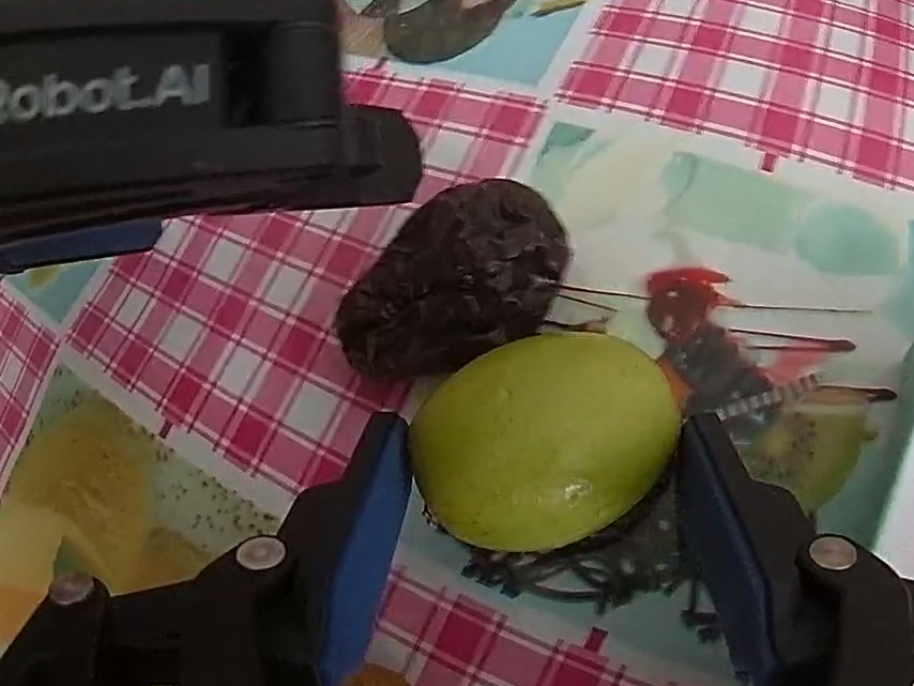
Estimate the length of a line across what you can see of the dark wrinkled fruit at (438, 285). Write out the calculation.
True size ≈ 5.6 cm
Edges: (336, 334), (563, 226)
Apparent size = √((563 - 336)² + (334 - 226)²) = 251 px
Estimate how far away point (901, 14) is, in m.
0.18
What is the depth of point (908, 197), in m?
0.15
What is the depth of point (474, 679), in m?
0.12
